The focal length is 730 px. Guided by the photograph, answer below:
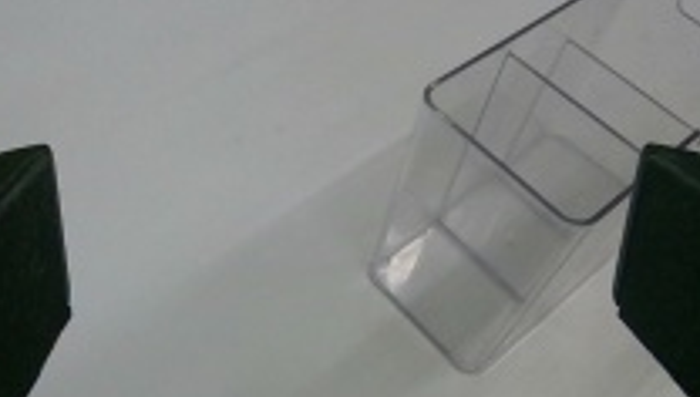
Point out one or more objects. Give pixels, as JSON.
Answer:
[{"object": "box", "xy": [556, 203]}]

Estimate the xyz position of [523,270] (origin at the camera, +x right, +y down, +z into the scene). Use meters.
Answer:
(0.052, 0.022, 0.226)

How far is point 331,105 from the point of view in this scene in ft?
1.167

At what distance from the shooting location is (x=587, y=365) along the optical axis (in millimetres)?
290

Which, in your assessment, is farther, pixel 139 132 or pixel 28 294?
pixel 139 132

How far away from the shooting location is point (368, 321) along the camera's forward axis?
0.948ft

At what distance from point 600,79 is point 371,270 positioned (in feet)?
0.404

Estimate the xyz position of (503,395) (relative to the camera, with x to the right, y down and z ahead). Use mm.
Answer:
(57, 74, 278)

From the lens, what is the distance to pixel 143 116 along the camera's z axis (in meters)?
0.336

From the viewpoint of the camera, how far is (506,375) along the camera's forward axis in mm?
283

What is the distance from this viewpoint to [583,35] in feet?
0.933

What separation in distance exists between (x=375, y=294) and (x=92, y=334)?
112 mm

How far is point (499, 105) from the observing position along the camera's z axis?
0.876ft

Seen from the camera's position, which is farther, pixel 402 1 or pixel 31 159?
pixel 402 1

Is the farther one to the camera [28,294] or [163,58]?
[163,58]

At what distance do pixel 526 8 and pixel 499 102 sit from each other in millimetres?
176

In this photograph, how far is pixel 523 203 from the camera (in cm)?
20.8

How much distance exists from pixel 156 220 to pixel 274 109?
0.271 feet
